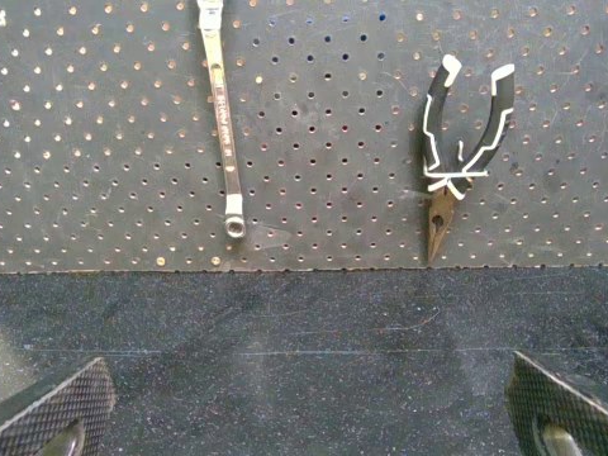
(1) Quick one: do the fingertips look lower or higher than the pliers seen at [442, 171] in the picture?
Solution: In the picture, the fingertips appear lower than the pliers seen at [442, 171].
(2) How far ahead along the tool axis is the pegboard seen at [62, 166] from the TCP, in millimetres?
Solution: About 246 mm along the axis.
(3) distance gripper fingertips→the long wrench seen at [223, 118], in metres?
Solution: Around 0.249 m, I'd say.
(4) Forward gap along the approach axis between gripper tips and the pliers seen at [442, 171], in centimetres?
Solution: Still 24.7 cm.
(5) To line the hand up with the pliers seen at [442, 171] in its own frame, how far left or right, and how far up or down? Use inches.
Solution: The alignment correction needed for the pliers seen at [442, 171] in the end effector's frame is 3.9 in to the right and 1.2 in down.
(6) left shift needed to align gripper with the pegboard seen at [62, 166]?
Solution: Yes
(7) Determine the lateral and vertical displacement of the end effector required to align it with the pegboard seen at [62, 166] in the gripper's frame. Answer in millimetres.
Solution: You'd move 214 mm to the left and 32 mm down.
